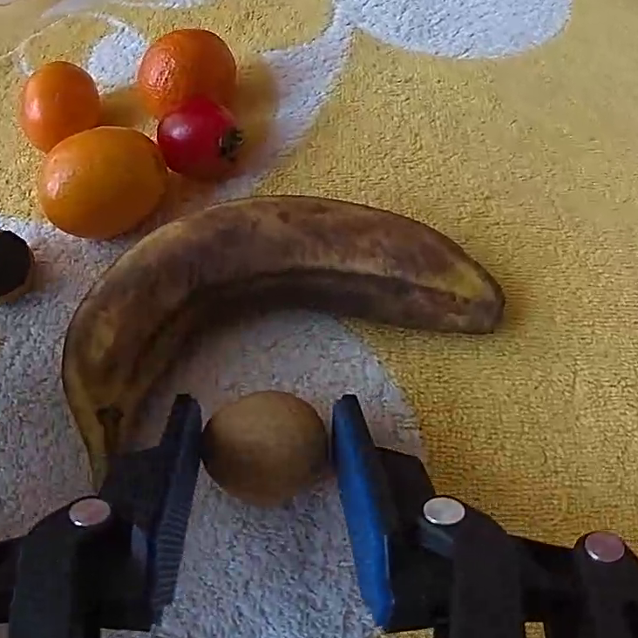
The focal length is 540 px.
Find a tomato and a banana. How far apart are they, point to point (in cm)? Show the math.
Tomato: pixel (197, 138), depth ~ 17.4 cm
Banana: pixel (284, 252), depth ~ 13.4 cm
Gap in the image plane ~ 4.8 cm
Depth gap = 17.4 - 13.4 = 4.0 cm
Distance = sqrt(gap in the image plane**2 + depth gap**2) = sqrt(4.8**2 + 4.0**2) = 6.2 cm
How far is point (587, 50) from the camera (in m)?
0.196
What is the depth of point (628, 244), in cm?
13.9
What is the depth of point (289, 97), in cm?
20.7
